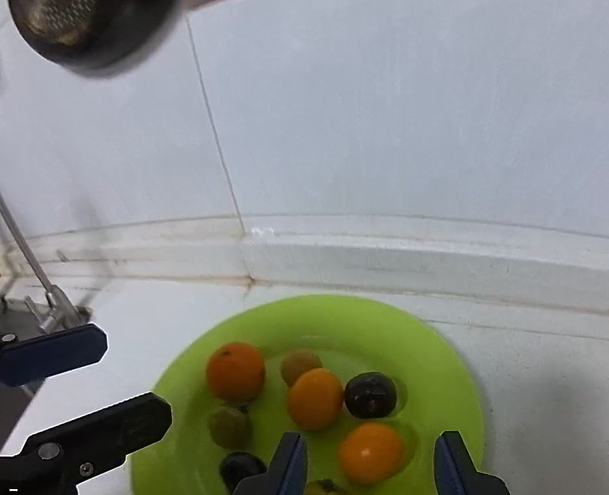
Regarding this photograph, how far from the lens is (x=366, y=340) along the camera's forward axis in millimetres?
267

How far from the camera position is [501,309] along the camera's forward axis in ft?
0.921

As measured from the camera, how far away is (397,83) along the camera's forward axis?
0.244 meters

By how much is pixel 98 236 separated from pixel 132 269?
67 mm

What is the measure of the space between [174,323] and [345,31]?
0.278 m

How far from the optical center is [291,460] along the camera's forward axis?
0.097 m

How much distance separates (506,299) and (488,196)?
0.085m

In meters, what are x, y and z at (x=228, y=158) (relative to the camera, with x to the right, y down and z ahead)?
(-0.064, -0.075, 0.327)

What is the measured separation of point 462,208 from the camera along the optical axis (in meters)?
0.276

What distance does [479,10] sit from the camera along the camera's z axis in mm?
197

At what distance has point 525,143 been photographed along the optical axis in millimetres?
231

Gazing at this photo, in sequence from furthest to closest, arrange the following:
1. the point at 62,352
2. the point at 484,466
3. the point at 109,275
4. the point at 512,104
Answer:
1. the point at 109,275
2. the point at 512,104
3. the point at 484,466
4. the point at 62,352

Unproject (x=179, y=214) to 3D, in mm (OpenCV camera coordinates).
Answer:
(-122, -36, 383)

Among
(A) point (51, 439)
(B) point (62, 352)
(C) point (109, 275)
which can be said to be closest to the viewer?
(A) point (51, 439)

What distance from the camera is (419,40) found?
222 millimetres

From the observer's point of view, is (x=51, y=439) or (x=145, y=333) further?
(x=145, y=333)

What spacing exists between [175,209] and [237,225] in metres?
0.069

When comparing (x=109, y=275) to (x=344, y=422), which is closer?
(x=344, y=422)

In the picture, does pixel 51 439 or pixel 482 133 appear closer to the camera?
pixel 51 439

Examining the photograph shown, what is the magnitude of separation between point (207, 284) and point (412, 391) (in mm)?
240

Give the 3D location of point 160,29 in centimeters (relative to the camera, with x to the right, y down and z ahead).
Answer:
(-11.9, -17.8, 27.4)

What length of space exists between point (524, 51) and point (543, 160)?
76 mm

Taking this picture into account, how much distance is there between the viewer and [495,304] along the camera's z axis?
0.287m
